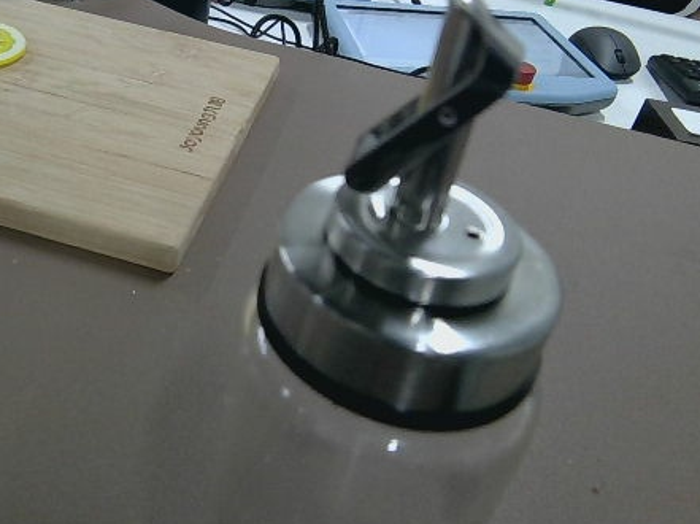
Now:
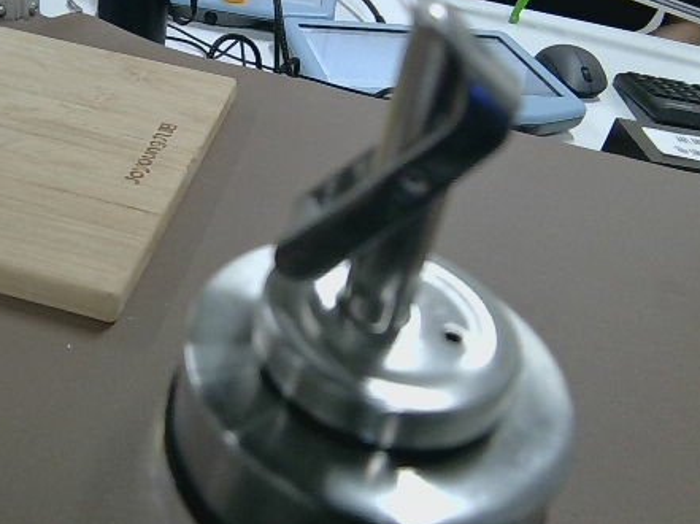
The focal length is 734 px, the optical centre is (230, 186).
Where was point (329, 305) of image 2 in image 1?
[381, 215]
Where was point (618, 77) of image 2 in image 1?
[652, 59]
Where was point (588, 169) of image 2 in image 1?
[612, 144]
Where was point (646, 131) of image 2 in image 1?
[676, 111]
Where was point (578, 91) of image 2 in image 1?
[611, 72]
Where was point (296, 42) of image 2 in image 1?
[334, 22]
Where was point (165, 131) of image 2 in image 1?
[215, 104]
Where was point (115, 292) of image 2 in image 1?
[174, 246]
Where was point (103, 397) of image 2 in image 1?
[166, 335]
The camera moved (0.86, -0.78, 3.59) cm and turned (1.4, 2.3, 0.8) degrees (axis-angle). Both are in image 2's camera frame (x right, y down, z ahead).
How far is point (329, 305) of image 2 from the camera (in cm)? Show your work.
Same point in image 1: (381, 215)
Lens distortion: small
With the camera's turn undone = (381, 215) rotated by (-1.4, -2.3, -0.8) degrees = (351, 231)
Shift in y = 231 - 305 = -74 px
Pixels from centre = 231 - 186 = 45 px
Depth = (focal length * move down - pixels from centre * move ahead) / shift = (734 * (-0.78) - 45 * 3.59) / (-74) = (-572.52 - 161.55) / (-74) = -734.07 / (-74) = 9.9 cm
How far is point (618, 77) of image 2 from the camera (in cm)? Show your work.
Same point in image 1: (652, 59)
Lens distortion: small
With the camera's turn undone = (652, 59) rotated by (-1.4, -2.3, -0.8) degrees = (610, 74)
Shift in x = 610 - 618 = -8 px, too small to triangulate
Depth by eye: about 92.4 cm
